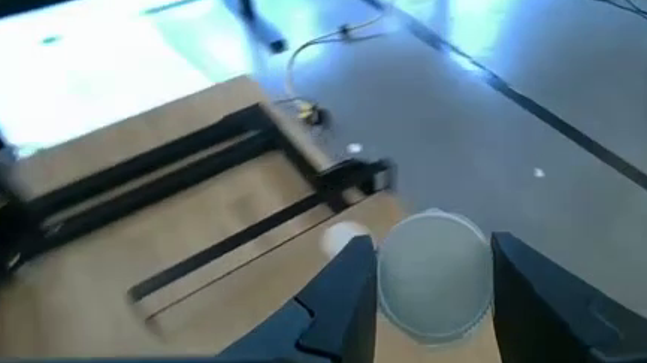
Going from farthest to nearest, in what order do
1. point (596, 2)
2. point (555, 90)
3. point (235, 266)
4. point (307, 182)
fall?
point (596, 2), point (555, 90), point (307, 182), point (235, 266)

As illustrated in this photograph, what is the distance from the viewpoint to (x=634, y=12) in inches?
98.49

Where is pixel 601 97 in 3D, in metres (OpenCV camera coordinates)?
(1.251, -0.377, 2.032)

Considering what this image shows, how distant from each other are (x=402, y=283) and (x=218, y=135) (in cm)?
60.6

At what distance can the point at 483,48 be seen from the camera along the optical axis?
7.816ft

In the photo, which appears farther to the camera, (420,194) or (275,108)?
(420,194)

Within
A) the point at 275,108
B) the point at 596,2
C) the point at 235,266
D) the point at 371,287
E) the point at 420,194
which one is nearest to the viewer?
the point at 371,287

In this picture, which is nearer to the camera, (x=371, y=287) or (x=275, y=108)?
(x=371, y=287)

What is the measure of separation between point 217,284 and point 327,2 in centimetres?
258.9

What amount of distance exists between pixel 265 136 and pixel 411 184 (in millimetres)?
1196

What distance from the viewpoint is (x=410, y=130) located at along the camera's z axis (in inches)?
78.80

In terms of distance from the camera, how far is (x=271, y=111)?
0.699 m

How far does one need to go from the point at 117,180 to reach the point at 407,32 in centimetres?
220.0

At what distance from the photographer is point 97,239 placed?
0.593 m

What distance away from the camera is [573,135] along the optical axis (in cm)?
188.4

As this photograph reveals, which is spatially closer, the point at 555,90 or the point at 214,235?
the point at 214,235

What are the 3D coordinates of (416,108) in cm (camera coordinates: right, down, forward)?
(41.1, -32.2, 210.1)

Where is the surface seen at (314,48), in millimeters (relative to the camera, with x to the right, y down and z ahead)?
(-39, -682, 2504)

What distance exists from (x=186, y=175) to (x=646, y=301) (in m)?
1.388

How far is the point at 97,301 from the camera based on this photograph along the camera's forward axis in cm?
53.5

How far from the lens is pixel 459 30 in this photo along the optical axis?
2.515 metres

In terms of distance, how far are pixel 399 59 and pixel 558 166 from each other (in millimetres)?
977

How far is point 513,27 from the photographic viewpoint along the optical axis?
2495 millimetres
